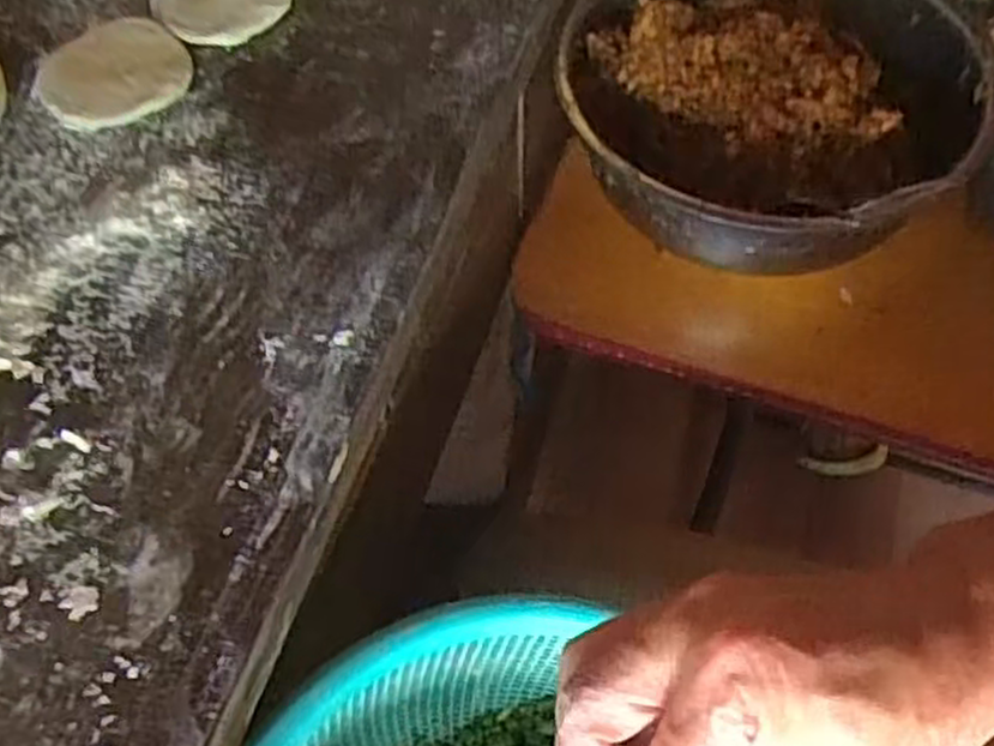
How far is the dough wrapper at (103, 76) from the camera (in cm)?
47.6
